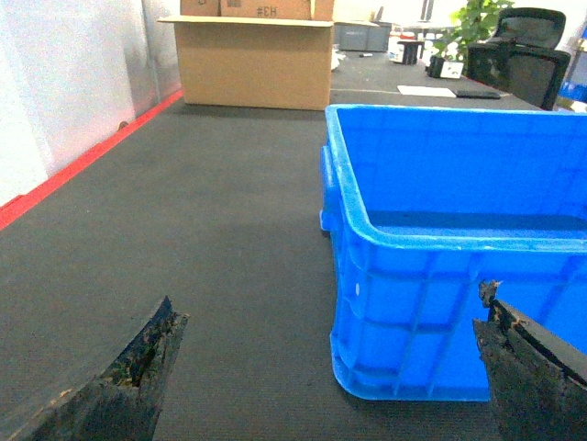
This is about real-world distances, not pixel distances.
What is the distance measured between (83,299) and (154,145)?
0.528m

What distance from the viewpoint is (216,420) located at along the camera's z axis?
0.300 meters

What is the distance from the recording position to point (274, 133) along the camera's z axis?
3.178ft

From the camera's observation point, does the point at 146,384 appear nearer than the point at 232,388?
Yes

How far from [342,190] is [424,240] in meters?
0.081

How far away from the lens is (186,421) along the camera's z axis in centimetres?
30.0

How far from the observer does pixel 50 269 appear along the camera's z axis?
18.10 inches

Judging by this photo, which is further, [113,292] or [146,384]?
[113,292]

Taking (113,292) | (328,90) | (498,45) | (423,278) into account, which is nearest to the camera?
(423,278)

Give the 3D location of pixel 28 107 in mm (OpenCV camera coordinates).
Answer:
(-504, -224, 680)

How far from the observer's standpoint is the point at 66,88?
0.781 metres

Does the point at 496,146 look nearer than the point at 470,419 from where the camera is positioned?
No

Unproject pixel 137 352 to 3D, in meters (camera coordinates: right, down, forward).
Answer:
(-0.037, 0.027, 0.082)

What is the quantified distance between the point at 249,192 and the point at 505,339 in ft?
1.954

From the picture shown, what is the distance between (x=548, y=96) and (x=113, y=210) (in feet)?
6.270

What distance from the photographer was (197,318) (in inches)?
15.49

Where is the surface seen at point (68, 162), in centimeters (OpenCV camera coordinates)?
(-50.3, -14.5, 79.4)

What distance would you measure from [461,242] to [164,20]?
1.136 m

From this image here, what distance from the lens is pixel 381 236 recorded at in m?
0.234

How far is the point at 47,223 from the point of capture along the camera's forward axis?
21.88 inches

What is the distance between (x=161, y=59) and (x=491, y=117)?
1146 millimetres

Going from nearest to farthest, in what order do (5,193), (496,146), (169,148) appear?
(496,146) < (5,193) < (169,148)

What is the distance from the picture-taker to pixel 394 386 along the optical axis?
0.308 meters
